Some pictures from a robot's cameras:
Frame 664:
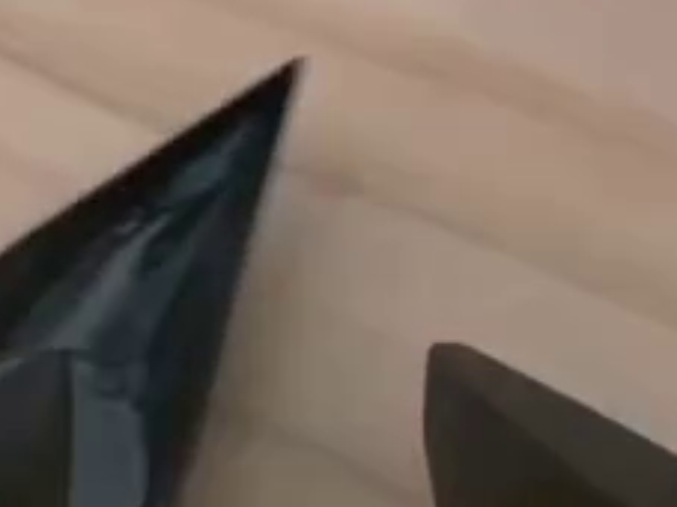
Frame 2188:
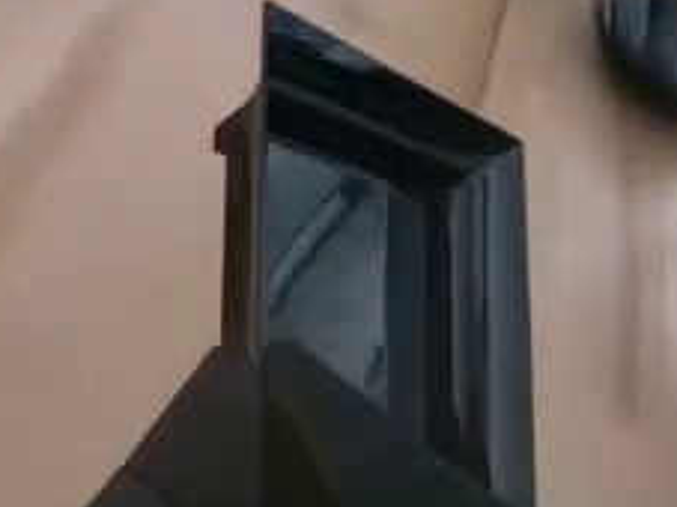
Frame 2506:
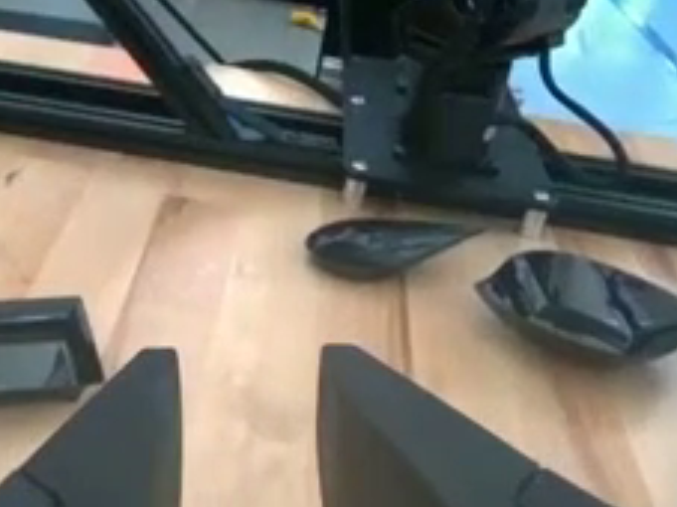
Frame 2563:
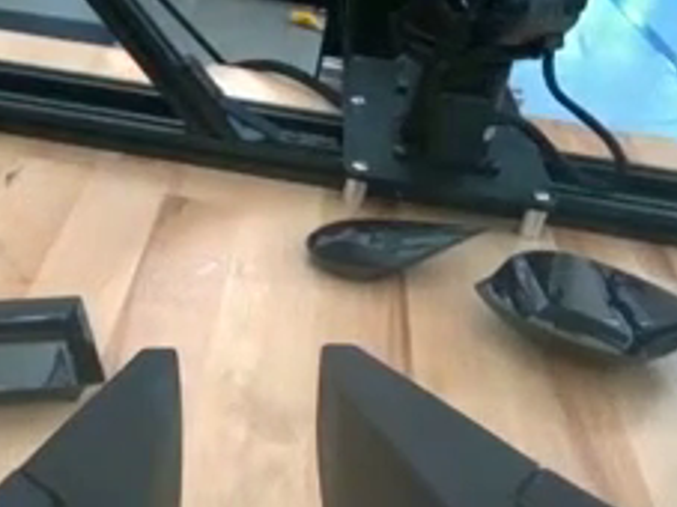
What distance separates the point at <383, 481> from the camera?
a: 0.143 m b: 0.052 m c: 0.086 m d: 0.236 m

c: 0.086 m

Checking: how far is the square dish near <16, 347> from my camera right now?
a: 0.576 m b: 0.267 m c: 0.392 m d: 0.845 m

c: 0.392 m

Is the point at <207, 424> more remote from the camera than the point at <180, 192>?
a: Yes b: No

b: No

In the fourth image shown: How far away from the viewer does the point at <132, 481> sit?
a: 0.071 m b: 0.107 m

a: 0.071 m

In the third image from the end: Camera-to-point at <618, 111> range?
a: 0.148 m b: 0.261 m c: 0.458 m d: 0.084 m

c: 0.458 m

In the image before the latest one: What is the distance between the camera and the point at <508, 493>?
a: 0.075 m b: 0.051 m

a: 0.075 m

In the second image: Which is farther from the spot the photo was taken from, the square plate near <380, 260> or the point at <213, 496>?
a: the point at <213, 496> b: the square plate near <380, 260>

b: the square plate near <380, 260>

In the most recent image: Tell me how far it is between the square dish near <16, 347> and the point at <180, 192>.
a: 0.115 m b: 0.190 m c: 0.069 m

b: 0.190 m

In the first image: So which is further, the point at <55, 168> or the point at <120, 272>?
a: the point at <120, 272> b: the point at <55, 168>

b: the point at <55, 168>

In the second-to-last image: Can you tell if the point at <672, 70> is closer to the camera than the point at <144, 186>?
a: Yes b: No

b: No

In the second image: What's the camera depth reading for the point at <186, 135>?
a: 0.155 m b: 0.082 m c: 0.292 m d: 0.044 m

c: 0.292 m

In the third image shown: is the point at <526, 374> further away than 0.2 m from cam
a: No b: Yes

b: Yes

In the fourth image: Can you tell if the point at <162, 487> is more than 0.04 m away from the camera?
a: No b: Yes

b: Yes

